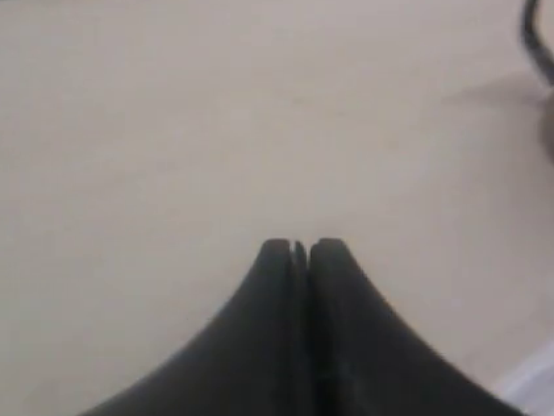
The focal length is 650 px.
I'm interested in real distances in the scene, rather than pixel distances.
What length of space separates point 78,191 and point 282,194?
79mm

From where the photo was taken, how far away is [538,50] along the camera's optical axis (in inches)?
11.01

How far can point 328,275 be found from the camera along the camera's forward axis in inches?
3.98

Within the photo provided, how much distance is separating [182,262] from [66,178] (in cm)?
6.6

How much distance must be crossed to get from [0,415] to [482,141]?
210 mm

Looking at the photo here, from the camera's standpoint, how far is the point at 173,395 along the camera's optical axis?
0.227 ft

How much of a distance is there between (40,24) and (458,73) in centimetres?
22.0

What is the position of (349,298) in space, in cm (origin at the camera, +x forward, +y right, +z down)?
(9.4, 1.0, 1.3)

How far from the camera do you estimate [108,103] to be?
0.298 m

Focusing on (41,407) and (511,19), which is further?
(511,19)

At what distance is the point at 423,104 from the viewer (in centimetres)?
30.1

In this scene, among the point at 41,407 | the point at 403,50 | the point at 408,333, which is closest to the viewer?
the point at 408,333

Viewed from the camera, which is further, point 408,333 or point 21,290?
point 21,290

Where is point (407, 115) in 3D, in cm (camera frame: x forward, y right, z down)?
(29.5, 6.0, -4.3)

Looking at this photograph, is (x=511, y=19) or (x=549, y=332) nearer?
(x=549, y=332)

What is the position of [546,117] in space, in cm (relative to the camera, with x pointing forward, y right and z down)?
(28.4, 12.1, -4.0)

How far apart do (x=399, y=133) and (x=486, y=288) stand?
0.086m

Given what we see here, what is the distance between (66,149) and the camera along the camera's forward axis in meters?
0.276

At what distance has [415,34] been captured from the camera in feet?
1.125

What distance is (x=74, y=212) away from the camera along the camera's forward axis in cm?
25.1

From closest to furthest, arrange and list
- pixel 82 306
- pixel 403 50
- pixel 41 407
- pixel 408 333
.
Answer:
1. pixel 408 333
2. pixel 41 407
3. pixel 82 306
4. pixel 403 50

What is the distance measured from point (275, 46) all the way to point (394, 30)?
0.068 meters

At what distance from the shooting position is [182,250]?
0.785 feet
